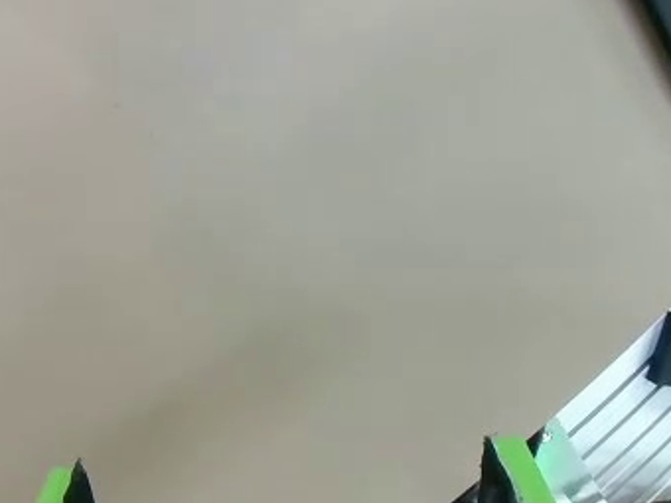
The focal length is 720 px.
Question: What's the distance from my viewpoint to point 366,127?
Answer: 289 mm

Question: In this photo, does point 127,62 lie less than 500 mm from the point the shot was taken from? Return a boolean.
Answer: True

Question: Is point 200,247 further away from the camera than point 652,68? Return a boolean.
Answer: False

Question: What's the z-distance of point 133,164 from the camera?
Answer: 266 mm

